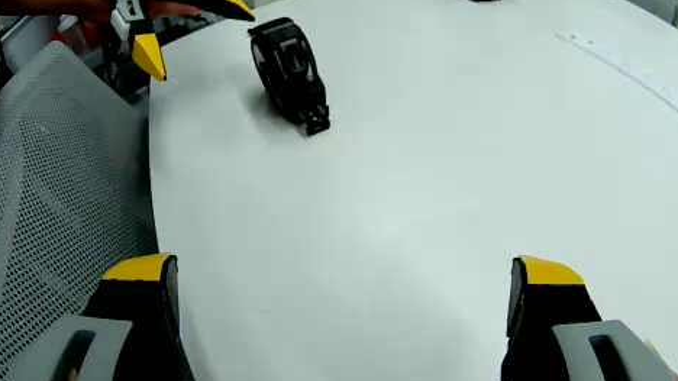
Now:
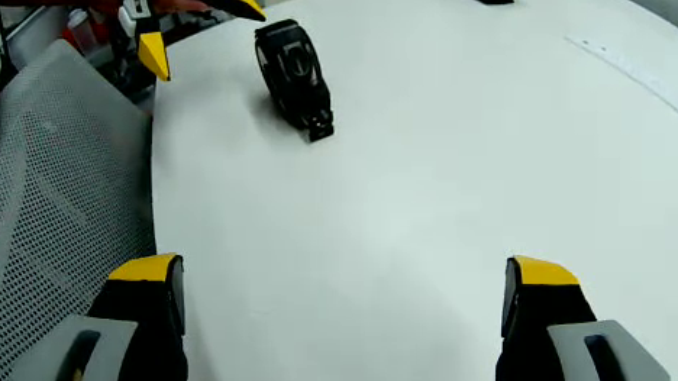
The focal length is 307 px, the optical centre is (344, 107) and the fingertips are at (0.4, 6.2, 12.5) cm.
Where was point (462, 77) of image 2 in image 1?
[455, 72]
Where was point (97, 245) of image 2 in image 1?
[93, 247]
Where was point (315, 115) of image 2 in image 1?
[311, 110]
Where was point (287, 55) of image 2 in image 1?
[284, 52]
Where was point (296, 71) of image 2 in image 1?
[293, 67]
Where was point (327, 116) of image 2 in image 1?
[324, 111]
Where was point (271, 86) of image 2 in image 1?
[267, 83]
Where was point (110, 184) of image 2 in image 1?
[107, 185]
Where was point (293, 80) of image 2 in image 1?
[290, 76]
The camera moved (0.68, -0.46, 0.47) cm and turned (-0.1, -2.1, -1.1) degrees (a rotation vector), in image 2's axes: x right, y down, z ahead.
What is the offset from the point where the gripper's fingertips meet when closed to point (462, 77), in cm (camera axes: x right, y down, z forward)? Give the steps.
Same point in image 1: (455, 72)
Lens distortion: small
Without the rotation = (455, 72) rotated by (0.1, 2.1, 1.1) degrees = (469, 73)
Disparity in x = 469 − 462 = 7 px, too small to triangulate
Estimated depth ≈ 32.7 cm
Right of the camera ≈ 13.4 cm
Down from the camera ≈ -3.4 cm
Offset = (right, down, depth) − fingertips = (13.4, -3.4, 32.7) − (0.4, 6.2, 12.5) = (13.0, -9.6, 20.2) cm
Between the fingers? no
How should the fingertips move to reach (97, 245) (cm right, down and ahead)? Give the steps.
Same point in image 1: (93, 247)
Lens distortion: too large to triangulate
Estimated depth ≈ 16.5 cm
Right of the camera ≈ -19.4 cm
Down from the camera ≈ 10.9 cm
Offset = (right, down, depth) − fingertips = (-19.4, 10.9, 16.5) − (0.4, 6.2, 12.5) = (-19.8, 4.7, 4.0) cm
Between the fingers? no
